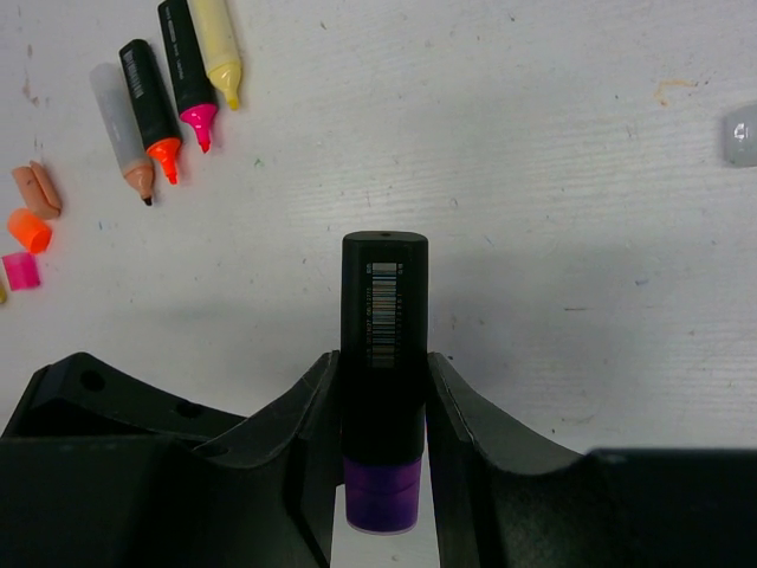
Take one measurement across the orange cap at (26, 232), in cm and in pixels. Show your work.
Real span: about 2.4 cm
Endpoints: (18, 241), (39, 220)
Apparent span = sqrt((39 - 18)^2 + (241 - 220)^2) = 30 px
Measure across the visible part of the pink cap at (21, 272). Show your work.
Real span: about 3.1 cm
Endpoints: (17, 254), (26, 289)
Apparent span = sqrt((26 - 17)^2 + (289 - 254)^2) = 36 px
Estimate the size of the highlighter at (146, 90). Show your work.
Real span: about 9.9 cm
Endpoints: (132, 40), (174, 183)
Apparent span = sqrt((174 - 132)^2 + (183 - 40)^2) = 149 px
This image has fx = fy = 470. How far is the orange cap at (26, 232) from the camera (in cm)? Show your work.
Depth = focal length * real span / apparent span = 470 * 2.4 / 30 = 37.6 cm
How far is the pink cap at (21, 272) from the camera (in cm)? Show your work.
Depth = focal length * real span / apparent span = 470 * 3.1 / 36 = 40.5 cm
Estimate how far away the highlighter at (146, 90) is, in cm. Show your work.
Depth = focal length * real span / apparent span = 470 * 9.9 / 149 = 31.2 cm
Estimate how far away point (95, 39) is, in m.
0.335
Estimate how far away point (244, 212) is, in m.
0.304
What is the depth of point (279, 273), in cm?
30.0
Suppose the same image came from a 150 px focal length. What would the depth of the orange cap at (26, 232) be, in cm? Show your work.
Depth = focal length * real span / apparent span = 150 * 2.4 / 30 = 12.0 cm
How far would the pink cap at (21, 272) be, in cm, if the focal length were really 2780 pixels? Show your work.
Depth = focal length * real span / apparent span = 2780 * 3.1 / 36 = 239.4 cm
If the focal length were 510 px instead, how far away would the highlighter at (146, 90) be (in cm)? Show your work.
Depth = focal length * real span / apparent span = 510 * 9.9 / 149 = 33.9 cm
